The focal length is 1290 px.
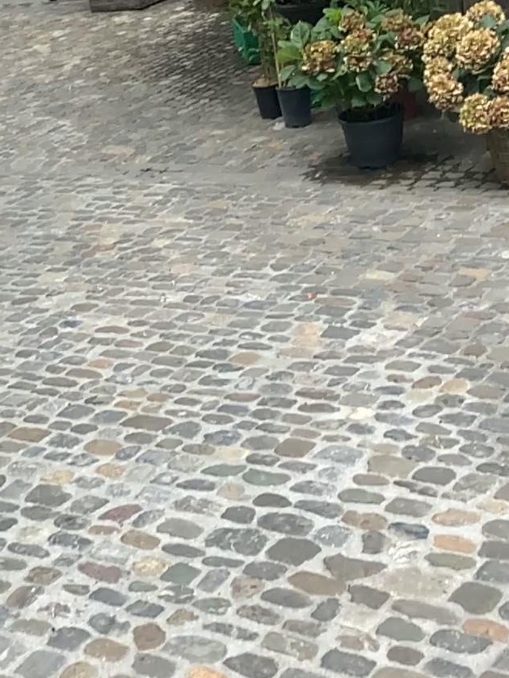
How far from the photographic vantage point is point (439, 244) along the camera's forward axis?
464cm

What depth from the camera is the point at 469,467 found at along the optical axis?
124 inches

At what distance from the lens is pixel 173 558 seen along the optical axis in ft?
9.66

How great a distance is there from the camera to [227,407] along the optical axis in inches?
144

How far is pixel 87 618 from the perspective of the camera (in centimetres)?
277

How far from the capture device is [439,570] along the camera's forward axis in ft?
9.07

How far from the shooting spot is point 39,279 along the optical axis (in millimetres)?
4933
